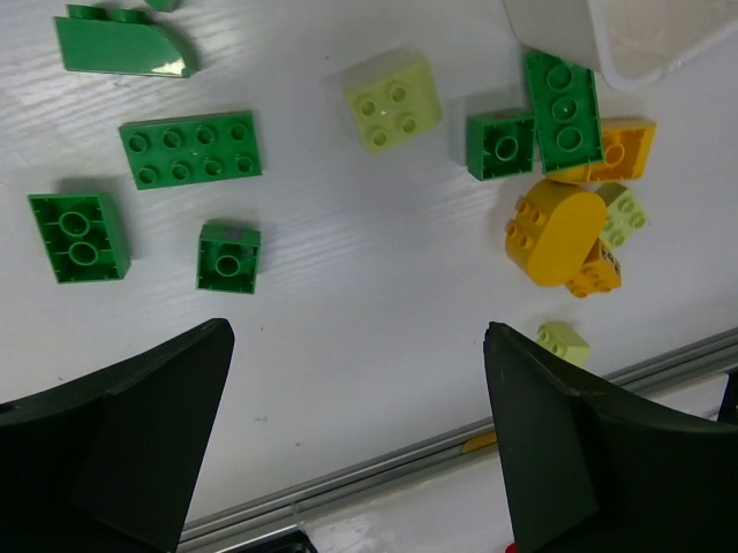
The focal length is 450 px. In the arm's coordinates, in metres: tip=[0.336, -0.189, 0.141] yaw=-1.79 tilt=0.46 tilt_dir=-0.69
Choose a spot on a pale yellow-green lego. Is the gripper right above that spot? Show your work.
Pale yellow-green lego: pixel (396, 106)
Where the gripper would land: (311, 209)
Gap right in the image ≈ 0.042 m
Gap up in the image ≈ 0.058 m
Image right, in the arm's axes = (cos(yaw), sin(yaw)) = (cos(-1.79), sin(-1.79)) = (-0.217, -0.976)
Image up, in the arm's axes = (-sin(yaw), cos(yaw)) = (0.976, -0.217)
Move = gap right × image right + gap up × image up = 0.042 × (-0.217, -0.976) + 0.058 × (0.976, -0.217) = (0.047, -0.054) m
New position = tip + move = (0.336, -0.189) + (0.047, -0.054) = (0.383, -0.243) m
Length of the move = √(0.047² + (-0.054)²) = 0.072 m
Lined up (within 0.02 m)? 0.072 ≥ 0.02, so no
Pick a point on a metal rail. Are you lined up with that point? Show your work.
Metal rail: pixel (268, 517)
Where the gripper would land: (311, 209)
Gap right in the image ≈ -0.052 m
Gap up in the image ≈ -0.283 m
Image right, in the arm's axes = (cos(yaw), sin(yaw)) = (cos(-1.79), sin(-1.79)) = (-0.217, -0.976)
Image up, in the arm's axes = (-sin(yaw), cos(yaw)) = (0.976, -0.217)
Move = gap right × image right + gap up × image up = -0.052 × (-0.217, -0.976) + (-0.283) × (0.976, -0.217) = (-0.265, 0.112) m
New position = tip + move = (0.336, -0.189) + (-0.265, 0.112) = (0.071, -0.077) m
Length of the move = √((-0.265)² + 0.112²) = 0.288 m
Lined up (within 0.02 m)? 0.288 ≥ 0.02, so no
